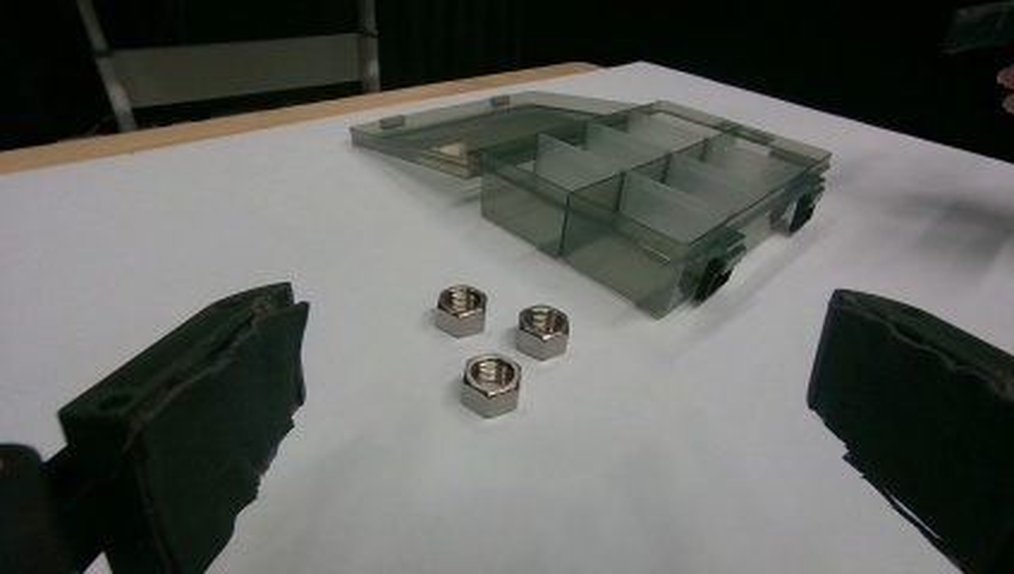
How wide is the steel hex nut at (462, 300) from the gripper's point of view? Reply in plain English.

Something like 20mm.

